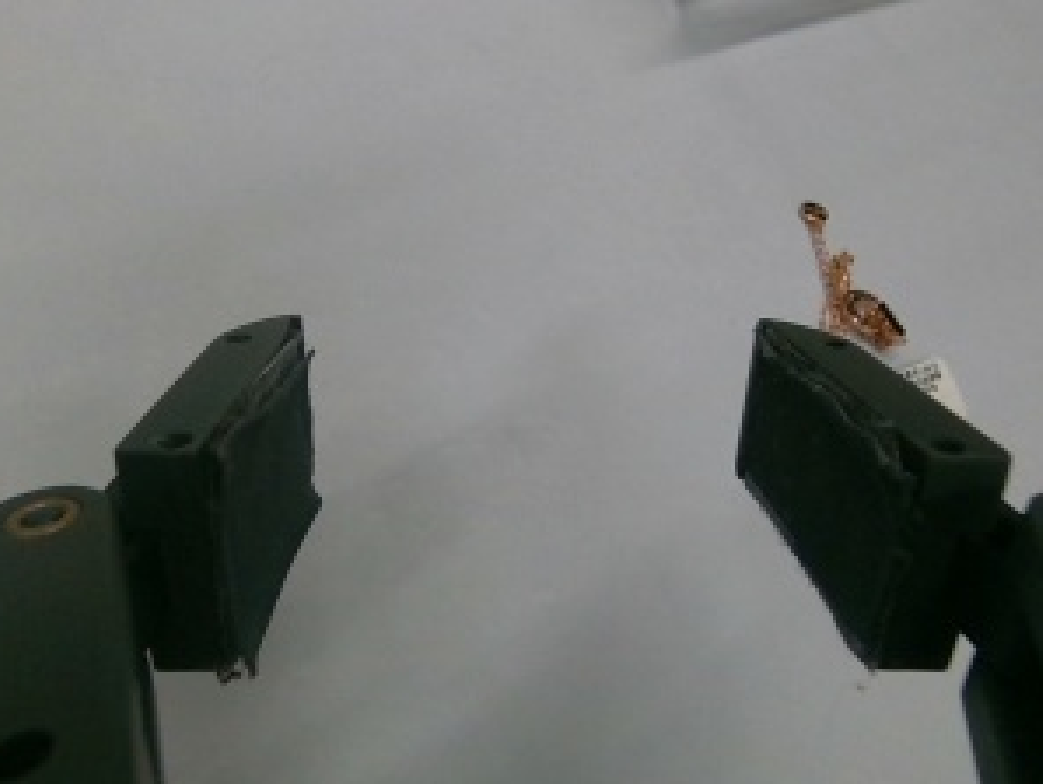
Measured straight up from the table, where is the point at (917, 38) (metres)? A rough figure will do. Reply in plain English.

Its height is 0.00 m.

